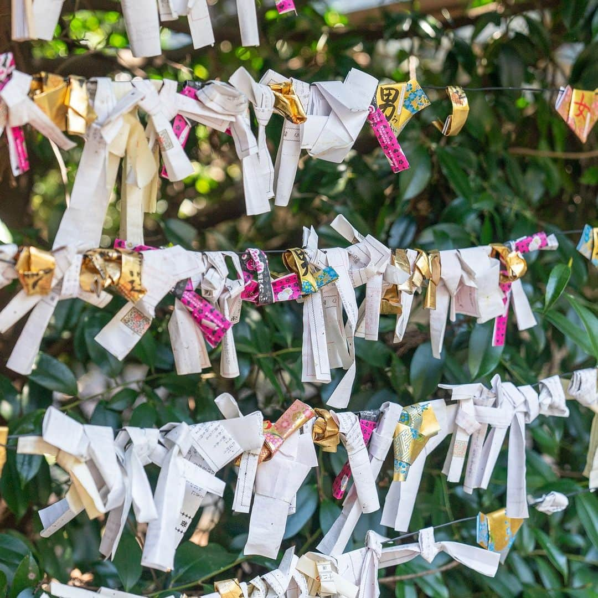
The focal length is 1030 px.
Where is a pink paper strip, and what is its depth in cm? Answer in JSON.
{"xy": [505, 287], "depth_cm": 86.9}
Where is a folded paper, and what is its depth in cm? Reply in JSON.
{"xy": [456, 113], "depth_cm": 80.2}
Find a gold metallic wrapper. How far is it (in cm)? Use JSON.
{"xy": [412, 436], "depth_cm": 82.0}
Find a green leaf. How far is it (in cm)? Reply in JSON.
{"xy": [199, 562], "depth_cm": 86.7}
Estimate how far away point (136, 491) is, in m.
0.69
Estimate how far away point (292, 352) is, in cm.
98.0
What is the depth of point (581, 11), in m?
1.03
